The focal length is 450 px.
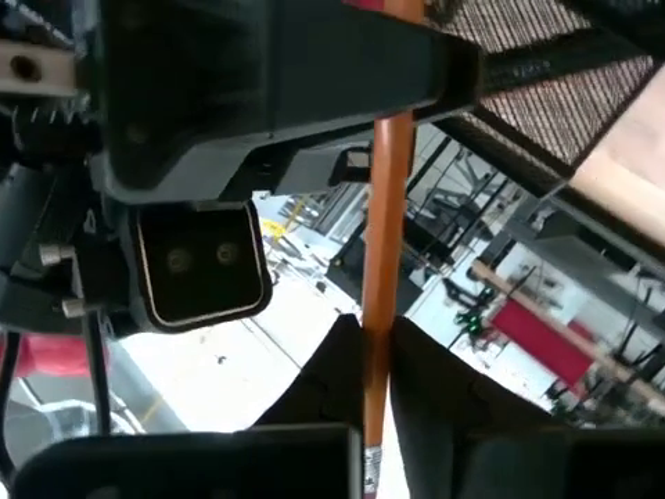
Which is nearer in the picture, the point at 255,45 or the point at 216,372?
the point at 255,45

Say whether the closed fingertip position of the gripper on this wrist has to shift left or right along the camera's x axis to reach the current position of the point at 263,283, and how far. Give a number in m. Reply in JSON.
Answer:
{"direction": "left", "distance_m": 0.037}

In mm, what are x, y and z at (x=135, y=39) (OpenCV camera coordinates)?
(-46, -49, 105)

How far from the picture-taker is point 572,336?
2927 millimetres

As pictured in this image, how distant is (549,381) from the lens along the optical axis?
301.8cm

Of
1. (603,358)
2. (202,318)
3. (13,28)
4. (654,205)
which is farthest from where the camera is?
(603,358)

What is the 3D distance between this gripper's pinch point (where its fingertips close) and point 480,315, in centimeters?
319.1

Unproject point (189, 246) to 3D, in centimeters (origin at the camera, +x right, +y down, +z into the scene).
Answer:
(-5.2, -0.1, 16.2)

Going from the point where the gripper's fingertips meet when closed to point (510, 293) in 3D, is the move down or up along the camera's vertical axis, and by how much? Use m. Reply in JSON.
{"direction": "down", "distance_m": 0.274}

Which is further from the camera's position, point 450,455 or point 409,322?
point 409,322

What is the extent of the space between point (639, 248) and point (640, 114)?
236 millimetres

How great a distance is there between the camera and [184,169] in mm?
116

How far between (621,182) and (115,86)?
0.413 metres

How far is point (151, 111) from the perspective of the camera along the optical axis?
0.360ft

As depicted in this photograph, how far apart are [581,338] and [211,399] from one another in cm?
265.9

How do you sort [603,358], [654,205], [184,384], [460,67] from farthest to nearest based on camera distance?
[184,384] → [603,358] → [654,205] → [460,67]

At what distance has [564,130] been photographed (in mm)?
218

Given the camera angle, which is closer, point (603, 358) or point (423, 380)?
point (423, 380)

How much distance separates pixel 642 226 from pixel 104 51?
1.596 ft

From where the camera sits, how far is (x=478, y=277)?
307.2cm

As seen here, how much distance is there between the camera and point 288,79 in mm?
90

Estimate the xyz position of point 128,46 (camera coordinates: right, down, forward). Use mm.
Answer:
(-48, -47, 104)

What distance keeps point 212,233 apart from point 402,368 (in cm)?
10.6

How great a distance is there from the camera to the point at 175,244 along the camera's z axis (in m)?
0.159

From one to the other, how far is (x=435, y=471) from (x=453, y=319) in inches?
127.87

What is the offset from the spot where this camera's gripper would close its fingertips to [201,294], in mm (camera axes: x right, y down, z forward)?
(-58, -4, 53)

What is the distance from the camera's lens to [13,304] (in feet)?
0.600
